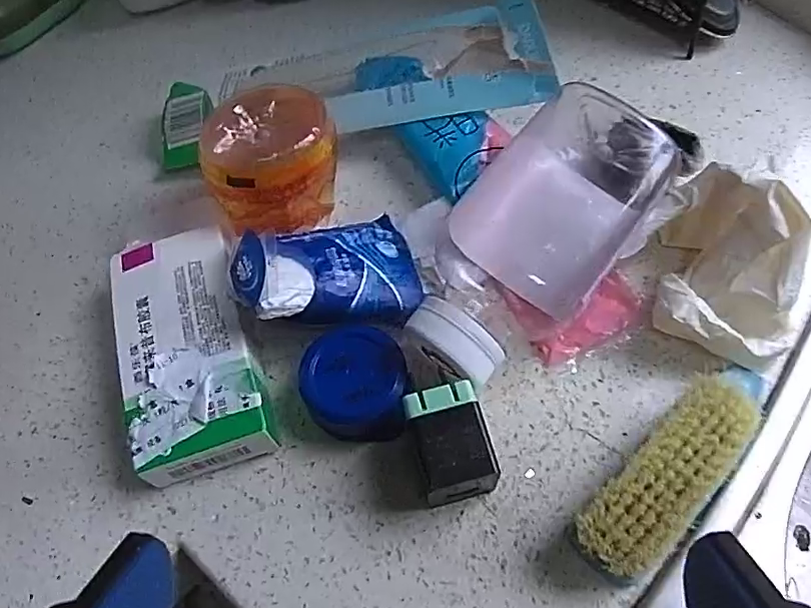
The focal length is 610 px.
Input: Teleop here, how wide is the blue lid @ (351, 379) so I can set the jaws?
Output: approx. 4.4 cm
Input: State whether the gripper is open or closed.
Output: It is open.
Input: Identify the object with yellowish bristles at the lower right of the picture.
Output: It is a scrub brush lying with its bristles facing up.
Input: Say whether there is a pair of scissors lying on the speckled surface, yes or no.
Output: No.
